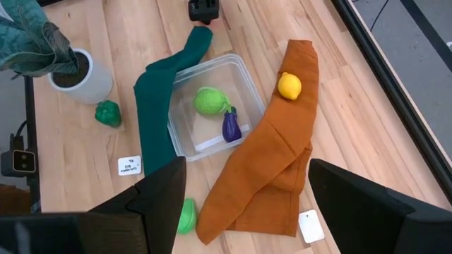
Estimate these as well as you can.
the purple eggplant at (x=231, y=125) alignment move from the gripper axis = 0.003 metres to the right / 0.090 metres down.
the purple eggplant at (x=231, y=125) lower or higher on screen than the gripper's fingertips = Higher.
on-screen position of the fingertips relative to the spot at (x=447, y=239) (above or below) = Above.
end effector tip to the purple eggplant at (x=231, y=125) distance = 0.322 metres.
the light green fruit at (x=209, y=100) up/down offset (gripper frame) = 0.046 metres down.
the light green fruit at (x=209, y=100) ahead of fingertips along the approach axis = 0.330 metres.
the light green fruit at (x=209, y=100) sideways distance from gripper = 0.039 metres to the left.
